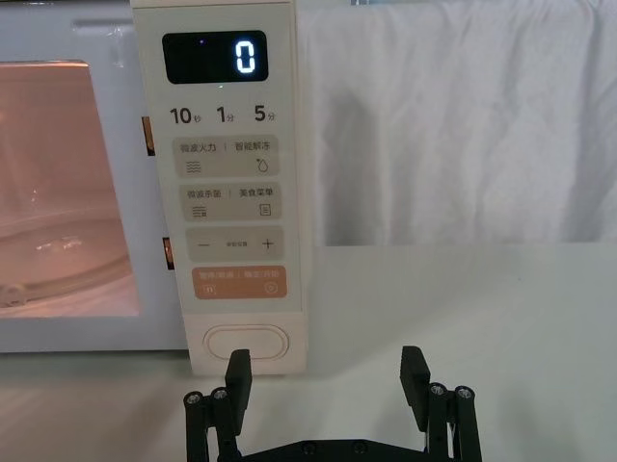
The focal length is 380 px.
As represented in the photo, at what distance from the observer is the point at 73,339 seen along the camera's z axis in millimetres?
293

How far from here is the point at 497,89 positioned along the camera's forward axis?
50.5 centimetres

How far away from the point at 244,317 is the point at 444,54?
43.8 centimetres

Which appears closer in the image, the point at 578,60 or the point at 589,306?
the point at 589,306

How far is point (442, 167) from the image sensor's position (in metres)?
0.550

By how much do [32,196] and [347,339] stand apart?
1.494 ft

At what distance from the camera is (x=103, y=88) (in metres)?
0.198

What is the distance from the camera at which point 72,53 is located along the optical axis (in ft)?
0.630

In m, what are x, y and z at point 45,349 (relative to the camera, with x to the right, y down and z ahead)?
(-0.207, 0.092, 0.298)

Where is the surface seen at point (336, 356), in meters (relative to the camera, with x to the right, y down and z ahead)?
(0.024, 0.100, 0.307)

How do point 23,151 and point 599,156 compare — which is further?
point 599,156

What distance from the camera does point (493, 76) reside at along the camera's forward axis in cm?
49.9

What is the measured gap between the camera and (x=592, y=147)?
525mm

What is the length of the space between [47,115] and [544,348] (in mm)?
574

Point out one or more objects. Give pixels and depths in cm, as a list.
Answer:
- orange rectangular key (242, 281): 23.9 cm
- digital display (214, 57): 19.2 cm

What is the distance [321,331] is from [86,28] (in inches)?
10.64

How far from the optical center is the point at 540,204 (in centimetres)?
56.2
